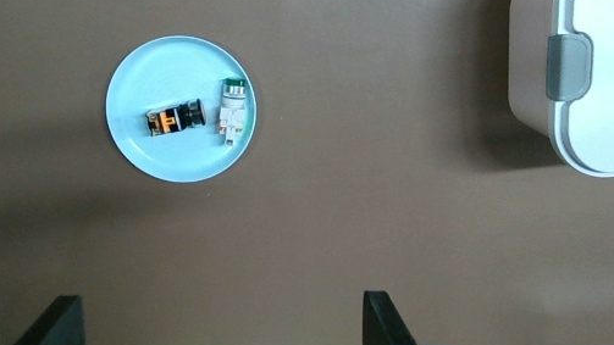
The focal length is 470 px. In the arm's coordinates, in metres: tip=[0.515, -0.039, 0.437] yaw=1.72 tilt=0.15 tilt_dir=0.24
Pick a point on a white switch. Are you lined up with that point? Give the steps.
White switch: pixel (231, 107)
Going straight down, the gripper lands at: (243, 94)
Gap right in the image ~ -0.015 m
Gap up in the image ~ -0.016 m
Image right, in the arm's axes = (cos(yaw), sin(yaw)) = (cos(1.72), sin(1.72)) = (-0.149, 0.989)
Image up, in the arm's axes = (-sin(yaw), cos(yaw)) = (-0.989, -0.149)
Move = gap right * image right + gap up * image up = -0.015 * (-0.149, 0.989) + (-0.016) * (-0.989, -0.149) = (0.018, -0.012) m
New position = tip + move = (0.515, -0.039) + (0.018, -0.012) = (0.533, -0.051) m
Distance to move = sqrt(0.018**2 + (-0.012)**2) = 0.022 m
Lined up (within 0.02 m)? 0.022 >= 0.02, so no
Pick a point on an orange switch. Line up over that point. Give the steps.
Orange switch: pixel (176, 121)
Going straight down, the gripper lands at: (243, 94)
Gap right in the image ~ -0.081 m
Gap up in the image ~ -0.030 m
Image right, in the arm's axes = (cos(yaw), sin(yaw)) = (cos(1.72), sin(1.72)) = (-0.149, 0.989)
Image up, in the arm's axes = (-sin(yaw), cos(yaw)) = (-0.989, -0.149)
Move = gap right * image right + gap up * image up = -0.081 * (-0.149, 0.989) + (-0.030) * (-0.989, -0.149) = (0.042, -0.076) m
New position = tip + move = (0.515, -0.039) + (0.042, -0.076) = (0.557, -0.115) m
Distance to move = sqrt(0.042**2 + (-0.076)**2) = 0.087 m
Lined up to begin with (within 0.02 m)? 0.087 >= 0.02, so no
